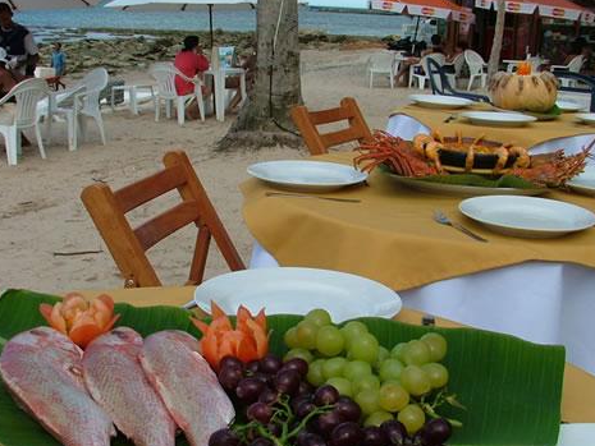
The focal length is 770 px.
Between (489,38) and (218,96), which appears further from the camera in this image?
(489,38)

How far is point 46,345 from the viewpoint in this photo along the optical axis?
977 mm

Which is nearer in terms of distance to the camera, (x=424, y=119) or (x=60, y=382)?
(x=60, y=382)

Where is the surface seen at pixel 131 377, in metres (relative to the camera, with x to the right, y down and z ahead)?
(-0.20, 0.18, 0.92)

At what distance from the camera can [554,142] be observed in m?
3.54

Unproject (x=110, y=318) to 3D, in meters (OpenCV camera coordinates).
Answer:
(-0.27, 0.14, 1.12)

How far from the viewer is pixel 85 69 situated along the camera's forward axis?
25.9m

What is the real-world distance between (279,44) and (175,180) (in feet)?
19.3

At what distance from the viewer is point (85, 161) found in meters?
7.70

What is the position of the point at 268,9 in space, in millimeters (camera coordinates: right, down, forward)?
(-299, -2168, 7866)

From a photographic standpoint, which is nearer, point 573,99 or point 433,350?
point 433,350

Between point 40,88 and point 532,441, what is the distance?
7262 mm

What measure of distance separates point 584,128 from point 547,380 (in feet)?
9.52

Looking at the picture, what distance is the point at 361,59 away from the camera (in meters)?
25.0

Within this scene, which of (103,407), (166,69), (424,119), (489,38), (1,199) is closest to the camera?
(103,407)

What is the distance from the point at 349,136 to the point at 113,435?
3.10 metres

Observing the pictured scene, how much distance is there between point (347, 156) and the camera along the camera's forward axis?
2.90 m

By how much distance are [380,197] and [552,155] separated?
64 centimetres

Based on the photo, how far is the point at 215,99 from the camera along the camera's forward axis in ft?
35.7

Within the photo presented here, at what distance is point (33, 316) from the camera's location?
123cm

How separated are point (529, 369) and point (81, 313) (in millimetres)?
634

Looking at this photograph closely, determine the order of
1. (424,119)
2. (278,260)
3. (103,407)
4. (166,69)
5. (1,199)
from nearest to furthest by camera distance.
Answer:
(103,407), (278,260), (424,119), (1,199), (166,69)

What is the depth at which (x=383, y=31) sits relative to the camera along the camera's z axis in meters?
70.1
